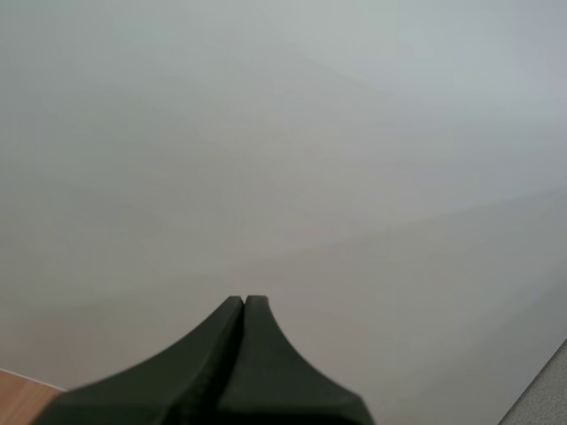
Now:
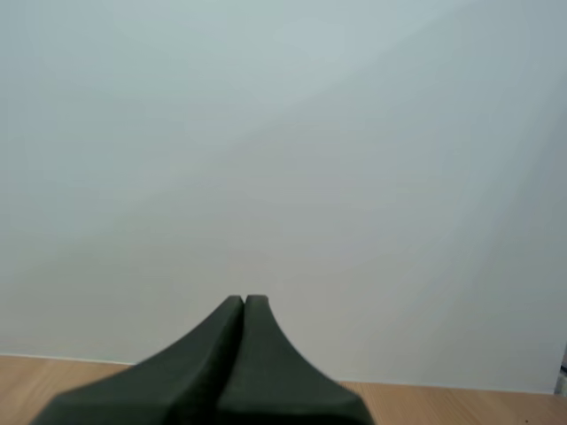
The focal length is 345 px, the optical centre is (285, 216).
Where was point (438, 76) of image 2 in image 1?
[416, 267]
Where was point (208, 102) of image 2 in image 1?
[205, 239]
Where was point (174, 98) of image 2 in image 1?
[176, 229]
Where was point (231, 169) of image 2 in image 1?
[213, 293]
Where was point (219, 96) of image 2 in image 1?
[216, 237]
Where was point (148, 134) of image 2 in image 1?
[148, 249]
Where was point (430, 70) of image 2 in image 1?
[410, 261]
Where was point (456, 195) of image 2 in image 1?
[401, 358]
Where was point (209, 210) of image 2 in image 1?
[187, 317]
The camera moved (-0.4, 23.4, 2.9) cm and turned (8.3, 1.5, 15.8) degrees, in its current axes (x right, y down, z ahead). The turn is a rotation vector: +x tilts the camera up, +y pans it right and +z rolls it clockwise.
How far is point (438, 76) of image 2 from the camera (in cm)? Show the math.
Match in image 1: (416, 267)
Lens distortion: small
Without the rotation = (416, 267) rotated by (-8.3, -1.5, -15.8) degrees = (425, 281)
Parallax in y = 281 - 76 = 205 px
Pixels from centre = 281 - 216 = 65 px
Depth = (focal length * move down - pixels from centre * move ahead) / parallax = (345 * 23.4 - 65 * 2.9) / 205 = (8073 - 188.5) / 205 = 7884.5 / 205 = 38.5 cm
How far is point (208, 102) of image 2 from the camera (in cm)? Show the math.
Match in image 1: (205, 239)
Lens distortion: small
Without the rotation = (205, 239) rotated by (-8.3, -1.5, -15.8) degrees = (210, 313)
Parallax in y = 313 - 102 = 211 px
Pixels from centre = 313 - 216 = 97 px
Depth = (focal length * move down - pixels from centre * move ahead) / parallax = (345 * 23.4 - 97 * 2.9) / 211 = (8073 - 281.3) / 211 = 7791.7 / 211 = 36.9 cm
